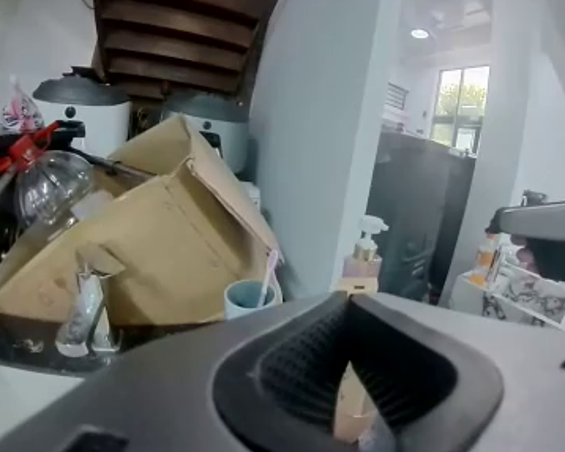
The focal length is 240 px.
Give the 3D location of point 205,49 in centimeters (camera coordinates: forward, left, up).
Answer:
(173.7, 74.4, 144.9)

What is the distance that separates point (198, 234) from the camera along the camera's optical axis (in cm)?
39.6

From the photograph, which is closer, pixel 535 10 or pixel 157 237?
pixel 157 237

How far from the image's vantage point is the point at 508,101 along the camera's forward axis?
75.6 centimetres

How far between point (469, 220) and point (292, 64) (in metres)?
1.431

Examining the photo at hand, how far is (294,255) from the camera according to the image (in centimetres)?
118.6

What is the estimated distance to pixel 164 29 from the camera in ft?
4.758

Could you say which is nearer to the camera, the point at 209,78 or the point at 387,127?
the point at 387,127

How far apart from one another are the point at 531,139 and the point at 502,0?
36.00 inches

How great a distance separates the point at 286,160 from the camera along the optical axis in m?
1.279

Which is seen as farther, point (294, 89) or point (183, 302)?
point (294, 89)

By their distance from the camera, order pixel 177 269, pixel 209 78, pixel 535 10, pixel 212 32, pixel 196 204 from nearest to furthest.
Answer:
pixel 196 204, pixel 177 269, pixel 535 10, pixel 212 32, pixel 209 78

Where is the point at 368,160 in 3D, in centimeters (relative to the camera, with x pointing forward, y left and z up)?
(72.9, -28.0, 21.5)

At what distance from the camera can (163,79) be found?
1.940 meters

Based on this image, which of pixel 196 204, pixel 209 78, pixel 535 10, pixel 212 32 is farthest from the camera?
pixel 209 78

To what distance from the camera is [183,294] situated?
1.472 feet

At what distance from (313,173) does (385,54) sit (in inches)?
21.46

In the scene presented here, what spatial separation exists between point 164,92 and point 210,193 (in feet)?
7.148

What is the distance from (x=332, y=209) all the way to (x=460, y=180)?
878 mm

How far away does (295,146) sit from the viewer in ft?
3.815

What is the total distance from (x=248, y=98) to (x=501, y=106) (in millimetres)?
2248

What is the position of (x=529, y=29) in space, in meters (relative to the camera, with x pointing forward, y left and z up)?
(0.527, -1.241, 1.002)

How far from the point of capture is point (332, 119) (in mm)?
824
